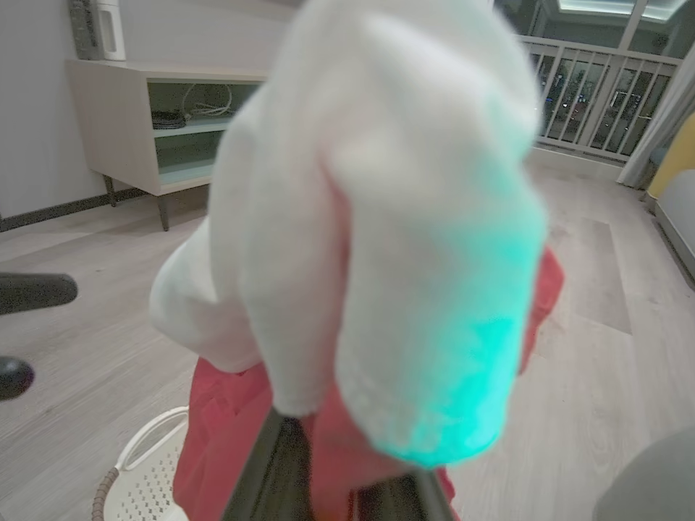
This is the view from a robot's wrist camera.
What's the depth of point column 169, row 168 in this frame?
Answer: Close to 1383 mm.
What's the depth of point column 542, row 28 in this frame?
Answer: Close to 3690 mm.
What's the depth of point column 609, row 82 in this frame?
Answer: Close to 3588 mm.
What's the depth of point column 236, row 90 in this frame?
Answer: Close to 1551 mm.
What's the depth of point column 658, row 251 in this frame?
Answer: Close to 1864 mm.
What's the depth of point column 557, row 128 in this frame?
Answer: Close to 3912 mm.
